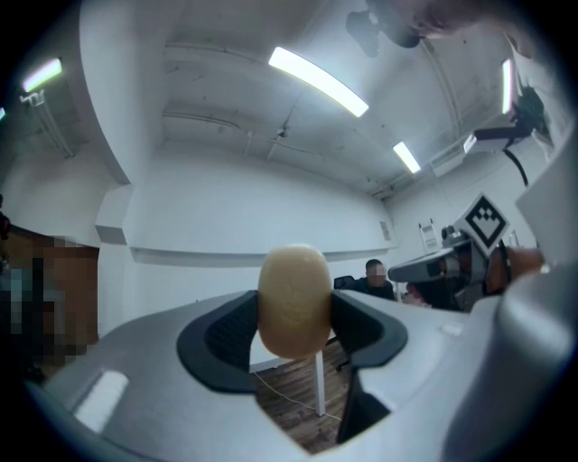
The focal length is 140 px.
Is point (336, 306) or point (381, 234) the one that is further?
point (381, 234)

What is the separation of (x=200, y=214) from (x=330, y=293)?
5.404ft

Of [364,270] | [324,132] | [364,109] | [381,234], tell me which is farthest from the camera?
[381,234]

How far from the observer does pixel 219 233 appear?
139.2 cm

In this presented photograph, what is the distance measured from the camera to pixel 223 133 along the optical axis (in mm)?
1609

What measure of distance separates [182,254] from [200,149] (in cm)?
149.1

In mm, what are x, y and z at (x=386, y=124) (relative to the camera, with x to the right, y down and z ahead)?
(1713, -1856, 1801)

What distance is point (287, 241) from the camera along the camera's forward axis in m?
1.77

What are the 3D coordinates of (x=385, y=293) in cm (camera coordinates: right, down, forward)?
(92.9, 65.9, 110.7)

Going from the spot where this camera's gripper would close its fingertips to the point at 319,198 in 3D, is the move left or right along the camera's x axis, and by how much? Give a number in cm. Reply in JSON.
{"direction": "right", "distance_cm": 50.3}

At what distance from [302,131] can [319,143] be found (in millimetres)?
394

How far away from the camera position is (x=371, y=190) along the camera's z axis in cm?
341.4

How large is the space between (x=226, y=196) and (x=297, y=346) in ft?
5.80

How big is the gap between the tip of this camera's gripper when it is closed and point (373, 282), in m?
1.39

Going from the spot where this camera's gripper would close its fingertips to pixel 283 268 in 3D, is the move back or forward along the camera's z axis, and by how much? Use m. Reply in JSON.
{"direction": "back", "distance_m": 0.022}

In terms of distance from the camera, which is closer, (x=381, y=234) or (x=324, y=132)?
(x=324, y=132)

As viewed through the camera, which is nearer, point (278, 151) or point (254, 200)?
point (254, 200)

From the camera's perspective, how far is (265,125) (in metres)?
1.77

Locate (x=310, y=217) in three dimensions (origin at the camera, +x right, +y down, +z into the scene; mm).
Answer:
(306, -158, 2113)

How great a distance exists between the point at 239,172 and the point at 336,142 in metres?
1.78

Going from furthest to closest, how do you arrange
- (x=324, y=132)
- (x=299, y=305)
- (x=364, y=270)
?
(x=364, y=270), (x=324, y=132), (x=299, y=305)

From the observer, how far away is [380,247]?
2.86 metres

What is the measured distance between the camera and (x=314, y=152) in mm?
2098

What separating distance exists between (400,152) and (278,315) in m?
2.90

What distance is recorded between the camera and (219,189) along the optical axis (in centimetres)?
156.7

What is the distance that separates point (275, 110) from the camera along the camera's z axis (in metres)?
1.57

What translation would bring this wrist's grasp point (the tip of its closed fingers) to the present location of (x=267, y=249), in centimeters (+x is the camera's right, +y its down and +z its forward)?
(-28.1, 21.5, 148.4)
